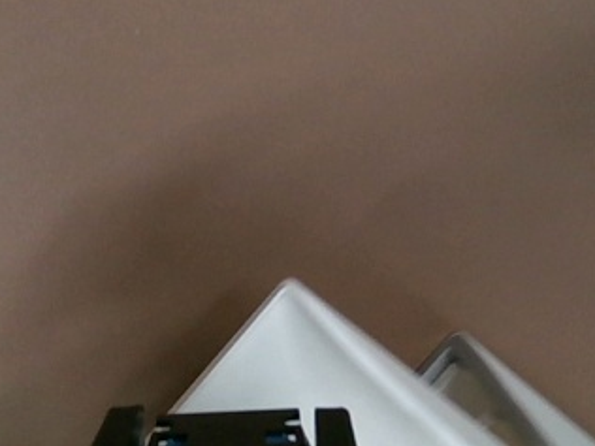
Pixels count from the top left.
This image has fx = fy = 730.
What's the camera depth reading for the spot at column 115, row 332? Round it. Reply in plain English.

I'd estimate 46 cm.

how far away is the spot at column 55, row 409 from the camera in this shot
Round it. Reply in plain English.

Maybe 47 cm.

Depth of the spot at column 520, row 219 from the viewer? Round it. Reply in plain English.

It's 46 cm away.

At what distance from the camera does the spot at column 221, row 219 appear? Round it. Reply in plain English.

It's about 45 cm away.

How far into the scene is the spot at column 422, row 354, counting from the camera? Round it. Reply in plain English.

The camera is 48 cm from the spot at column 422, row 354.

